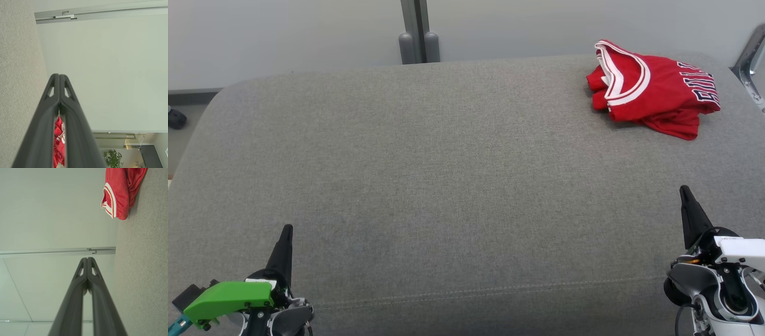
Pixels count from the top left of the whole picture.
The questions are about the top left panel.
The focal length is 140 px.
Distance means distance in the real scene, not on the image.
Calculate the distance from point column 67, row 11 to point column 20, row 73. 537 mm
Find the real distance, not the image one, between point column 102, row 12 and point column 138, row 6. 167 mm
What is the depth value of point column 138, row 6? 720 mm
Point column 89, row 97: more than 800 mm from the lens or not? yes
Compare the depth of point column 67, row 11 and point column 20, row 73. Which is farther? point column 67, row 11
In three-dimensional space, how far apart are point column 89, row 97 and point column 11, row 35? 857 mm
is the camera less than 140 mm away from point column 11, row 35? no
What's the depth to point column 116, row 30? 789 mm
